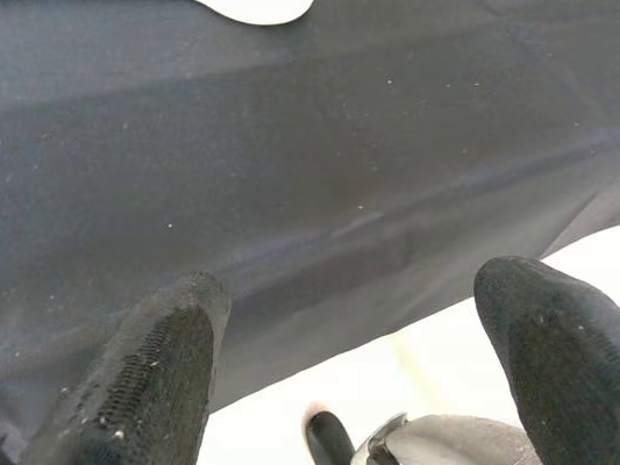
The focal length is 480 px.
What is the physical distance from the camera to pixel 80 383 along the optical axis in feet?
0.212

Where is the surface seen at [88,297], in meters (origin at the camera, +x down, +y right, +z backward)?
(0.028, -0.094, -0.201)

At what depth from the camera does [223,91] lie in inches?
10.15

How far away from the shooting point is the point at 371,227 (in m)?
0.252

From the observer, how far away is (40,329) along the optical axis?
0.631ft

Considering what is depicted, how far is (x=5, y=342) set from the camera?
0.188 meters

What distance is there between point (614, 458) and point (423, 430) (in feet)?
1.297

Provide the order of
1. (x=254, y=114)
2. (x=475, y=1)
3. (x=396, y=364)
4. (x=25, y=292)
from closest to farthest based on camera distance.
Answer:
(x=25, y=292) → (x=254, y=114) → (x=475, y=1) → (x=396, y=364)

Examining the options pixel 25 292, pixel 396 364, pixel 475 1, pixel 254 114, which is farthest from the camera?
pixel 396 364

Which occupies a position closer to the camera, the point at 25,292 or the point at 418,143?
the point at 25,292

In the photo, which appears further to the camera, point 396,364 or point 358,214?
point 396,364

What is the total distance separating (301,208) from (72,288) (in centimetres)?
11.2

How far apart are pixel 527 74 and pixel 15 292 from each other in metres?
0.330

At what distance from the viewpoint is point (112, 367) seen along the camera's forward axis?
0.218 feet

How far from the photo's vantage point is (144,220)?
0.718ft

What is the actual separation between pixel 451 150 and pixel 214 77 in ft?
0.472

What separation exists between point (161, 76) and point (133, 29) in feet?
0.111

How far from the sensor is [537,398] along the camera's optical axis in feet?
0.254

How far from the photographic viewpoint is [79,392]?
0.063m

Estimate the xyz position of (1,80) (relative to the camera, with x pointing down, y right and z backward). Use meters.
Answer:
(-0.073, -0.149, -0.227)

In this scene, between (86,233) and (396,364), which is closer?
(86,233)

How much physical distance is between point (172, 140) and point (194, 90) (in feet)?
0.113

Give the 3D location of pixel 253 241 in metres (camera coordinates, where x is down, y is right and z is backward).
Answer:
(0.004, -0.028, -0.229)
